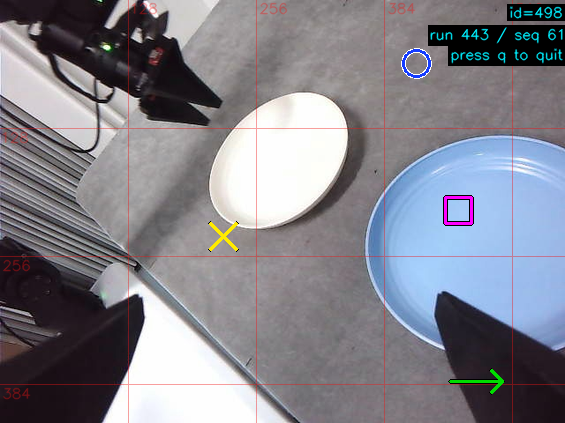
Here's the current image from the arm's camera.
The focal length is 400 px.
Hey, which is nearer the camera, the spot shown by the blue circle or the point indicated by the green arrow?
the point indicated by the green arrow

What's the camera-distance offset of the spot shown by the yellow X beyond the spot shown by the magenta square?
approx. 14.7 centimeters

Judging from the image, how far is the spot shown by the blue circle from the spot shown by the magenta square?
approx. 21.4 centimeters

